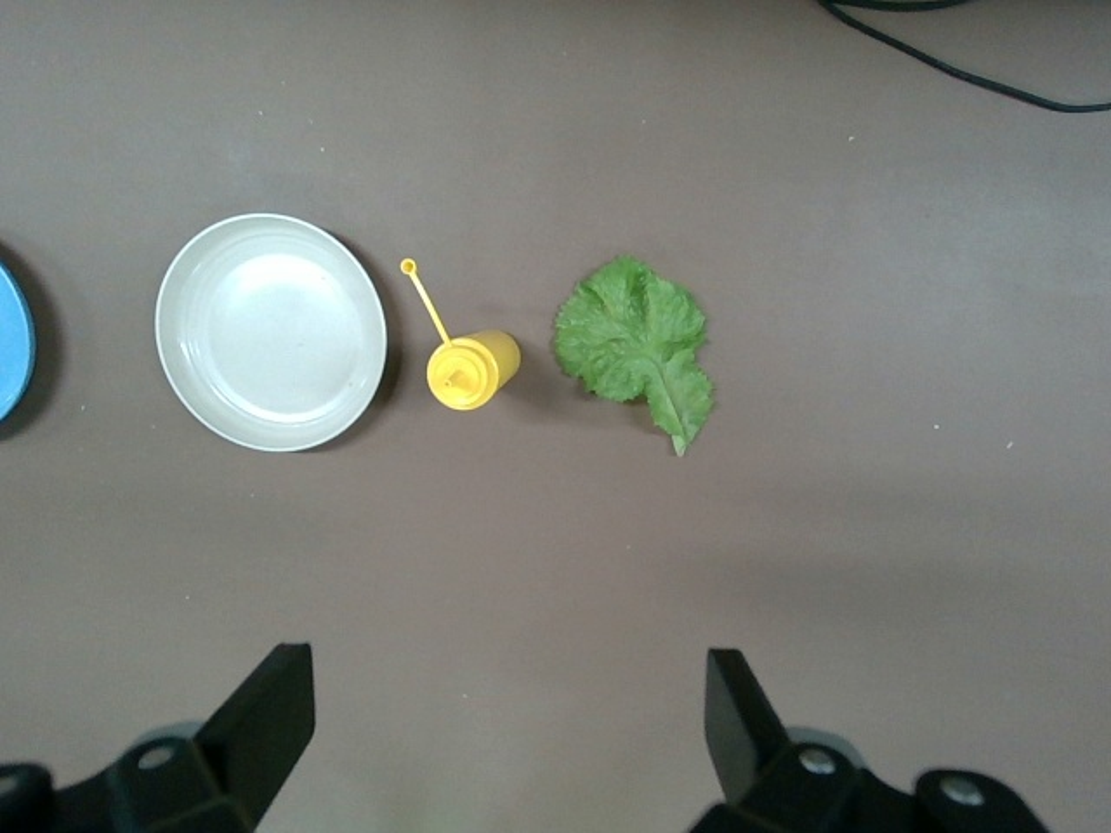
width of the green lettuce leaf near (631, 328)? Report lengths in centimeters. About 14.6cm
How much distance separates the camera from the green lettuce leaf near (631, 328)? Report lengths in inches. About 21.9in
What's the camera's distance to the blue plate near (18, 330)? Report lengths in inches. About 22.7in
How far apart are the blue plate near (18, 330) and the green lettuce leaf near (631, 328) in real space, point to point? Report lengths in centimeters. About 52.9cm
